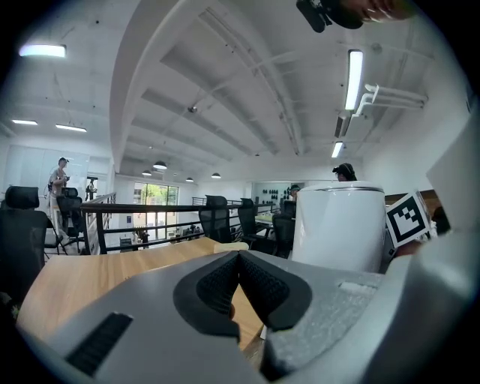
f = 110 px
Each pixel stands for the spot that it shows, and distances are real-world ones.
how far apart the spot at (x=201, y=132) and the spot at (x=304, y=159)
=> 15.3 ft
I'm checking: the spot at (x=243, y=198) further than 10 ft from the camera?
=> no
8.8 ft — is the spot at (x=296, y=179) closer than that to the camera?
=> no
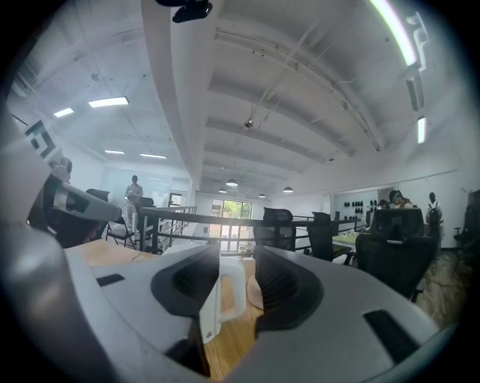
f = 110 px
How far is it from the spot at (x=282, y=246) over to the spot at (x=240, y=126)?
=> 11.5 ft
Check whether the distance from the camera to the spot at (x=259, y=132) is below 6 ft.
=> no
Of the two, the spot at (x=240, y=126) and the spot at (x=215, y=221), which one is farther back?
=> the spot at (x=240, y=126)
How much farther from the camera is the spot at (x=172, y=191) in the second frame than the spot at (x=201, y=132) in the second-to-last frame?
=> 3.0 ft
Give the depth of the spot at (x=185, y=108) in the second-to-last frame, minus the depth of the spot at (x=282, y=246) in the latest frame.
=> 5.7 ft
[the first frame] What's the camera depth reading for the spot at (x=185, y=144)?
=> 15.0 ft
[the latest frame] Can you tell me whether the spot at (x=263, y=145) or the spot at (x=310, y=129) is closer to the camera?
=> the spot at (x=310, y=129)
